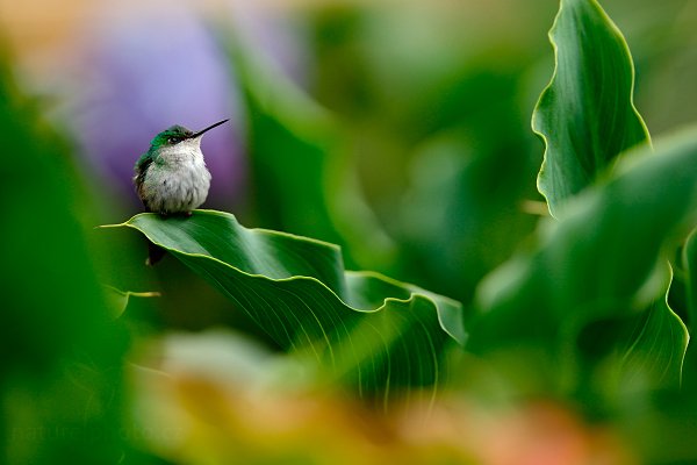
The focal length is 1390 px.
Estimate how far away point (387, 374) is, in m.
0.57
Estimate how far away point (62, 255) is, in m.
0.44
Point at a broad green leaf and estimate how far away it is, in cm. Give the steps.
Position in the image: (316, 299)
Edge pixels: (137, 215), (442, 359)
Size in pixels = √((442 - 137)² + (359 - 215)²) = 337 px
True size ≈ 13.5 cm
Distance = focal length · true size / size in pixels = 1390 · 13.5 / 337 = 55.7 cm
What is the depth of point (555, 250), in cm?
54.3
